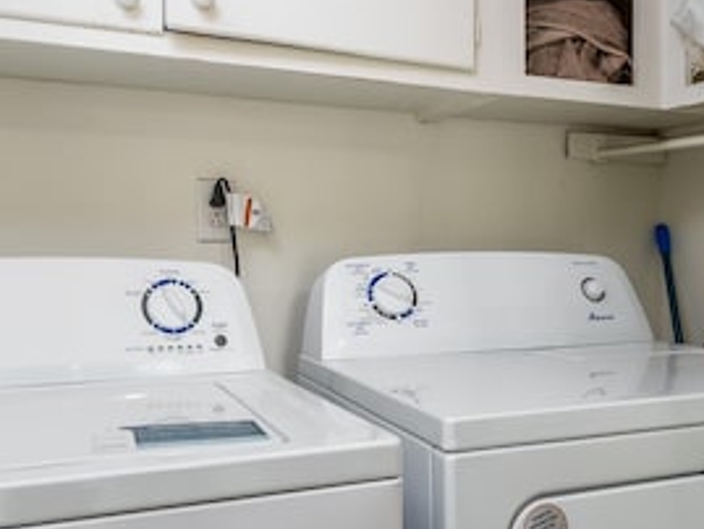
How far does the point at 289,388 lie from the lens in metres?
1.07

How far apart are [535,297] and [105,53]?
0.94 metres

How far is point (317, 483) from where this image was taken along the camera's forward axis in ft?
2.38

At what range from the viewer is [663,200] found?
1935 millimetres

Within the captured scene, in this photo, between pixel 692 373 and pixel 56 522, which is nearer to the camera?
pixel 56 522

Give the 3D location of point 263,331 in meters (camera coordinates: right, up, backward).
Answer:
(-0.19, -0.14, -1.53)

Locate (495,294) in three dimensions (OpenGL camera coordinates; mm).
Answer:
(299, -61, -1464)

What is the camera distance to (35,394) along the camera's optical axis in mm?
1045

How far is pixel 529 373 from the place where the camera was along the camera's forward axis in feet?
3.80

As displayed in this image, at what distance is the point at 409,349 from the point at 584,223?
750 millimetres

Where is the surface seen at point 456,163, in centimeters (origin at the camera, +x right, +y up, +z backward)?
(26, 24, -171)

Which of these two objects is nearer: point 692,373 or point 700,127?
point 692,373

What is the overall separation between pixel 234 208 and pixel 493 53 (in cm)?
59

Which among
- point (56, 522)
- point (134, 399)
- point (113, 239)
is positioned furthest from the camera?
point (113, 239)

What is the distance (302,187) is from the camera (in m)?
1.56

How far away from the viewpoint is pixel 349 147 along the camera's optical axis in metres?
1.61

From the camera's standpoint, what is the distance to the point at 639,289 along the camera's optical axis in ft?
6.26

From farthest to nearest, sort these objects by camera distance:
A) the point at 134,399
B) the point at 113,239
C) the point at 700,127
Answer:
1. the point at 700,127
2. the point at 113,239
3. the point at 134,399

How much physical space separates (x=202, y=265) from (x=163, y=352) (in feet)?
0.57

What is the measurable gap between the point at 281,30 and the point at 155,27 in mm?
195

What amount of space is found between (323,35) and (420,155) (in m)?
0.54

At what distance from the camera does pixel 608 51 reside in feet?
4.94

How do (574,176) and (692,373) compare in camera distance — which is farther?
(574,176)
